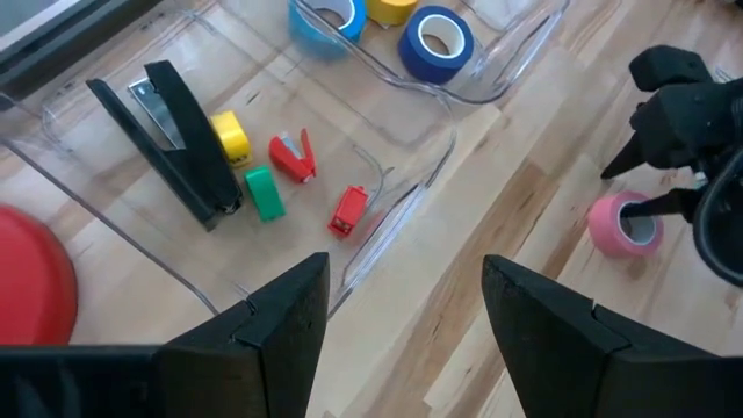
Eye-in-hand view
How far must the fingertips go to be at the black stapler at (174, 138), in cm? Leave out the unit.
21.9
